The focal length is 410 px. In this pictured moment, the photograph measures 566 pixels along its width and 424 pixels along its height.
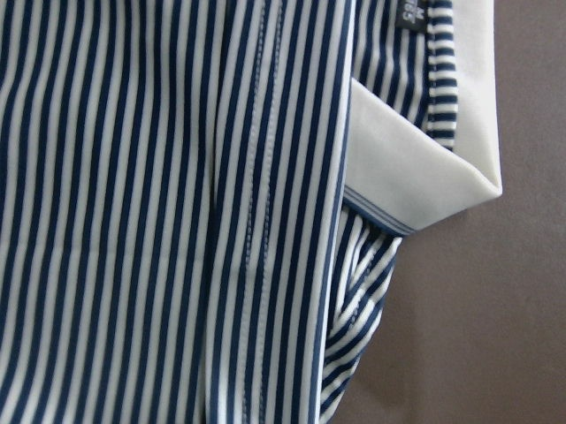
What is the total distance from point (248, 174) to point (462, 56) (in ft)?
0.323

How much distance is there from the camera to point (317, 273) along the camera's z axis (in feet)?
0.484

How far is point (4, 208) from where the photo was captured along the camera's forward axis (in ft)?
0.476

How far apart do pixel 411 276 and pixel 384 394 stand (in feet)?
0.160

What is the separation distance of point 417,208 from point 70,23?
0.477ft

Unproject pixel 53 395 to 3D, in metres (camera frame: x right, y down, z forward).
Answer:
(-0.081, 0.065, 0.144)

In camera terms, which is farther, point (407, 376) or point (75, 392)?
point (407, 376)

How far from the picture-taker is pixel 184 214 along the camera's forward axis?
0.152 m

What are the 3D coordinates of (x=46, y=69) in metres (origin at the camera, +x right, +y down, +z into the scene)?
(-0.086, -0.051, 0.147)

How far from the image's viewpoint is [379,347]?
0.165 m

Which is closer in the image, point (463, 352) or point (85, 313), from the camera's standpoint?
point (85, 313)

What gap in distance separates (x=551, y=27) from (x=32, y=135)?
218 millimetres

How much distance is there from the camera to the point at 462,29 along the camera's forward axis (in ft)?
0.538

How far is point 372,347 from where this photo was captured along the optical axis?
0.165m

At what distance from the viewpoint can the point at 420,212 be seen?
0.513ft

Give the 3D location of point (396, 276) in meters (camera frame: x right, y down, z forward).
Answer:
(0.046, 0.027, 0.167)

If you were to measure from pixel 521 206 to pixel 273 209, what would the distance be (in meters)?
0.109

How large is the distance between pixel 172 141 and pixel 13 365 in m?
0.097

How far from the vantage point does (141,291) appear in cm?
14.9

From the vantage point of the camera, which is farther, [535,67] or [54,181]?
[535,67]

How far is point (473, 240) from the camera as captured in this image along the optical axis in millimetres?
172
